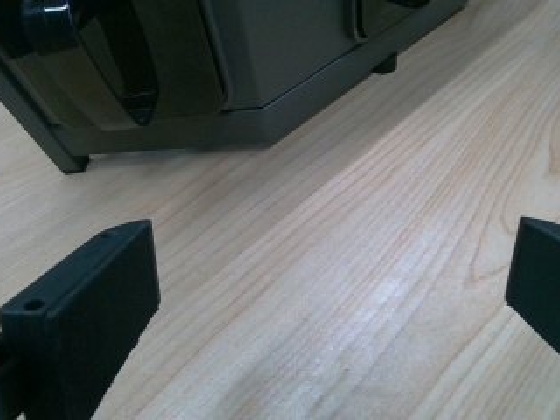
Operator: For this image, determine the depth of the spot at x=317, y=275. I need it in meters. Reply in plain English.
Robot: The spot at x=317, y=275 is at a depth of 0.122 m.
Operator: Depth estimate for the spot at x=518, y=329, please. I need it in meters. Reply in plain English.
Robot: The spot at x=518, y=329 sits 0.101 m from the camera.
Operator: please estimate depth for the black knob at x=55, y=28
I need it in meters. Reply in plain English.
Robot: The camera sees the black knob at x=55, y=28 at a depth of 0.094 m.
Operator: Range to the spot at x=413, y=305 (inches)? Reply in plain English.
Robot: In camera coordinates, the spot at x=413, y=305 has a depth of 4.3 in.
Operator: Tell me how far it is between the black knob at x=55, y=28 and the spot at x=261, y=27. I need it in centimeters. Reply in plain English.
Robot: From the black knob at x=55, y=28 to the spot at x=261, y=27 it is 6.1 cm.
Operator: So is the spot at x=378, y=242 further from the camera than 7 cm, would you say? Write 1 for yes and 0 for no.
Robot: 1
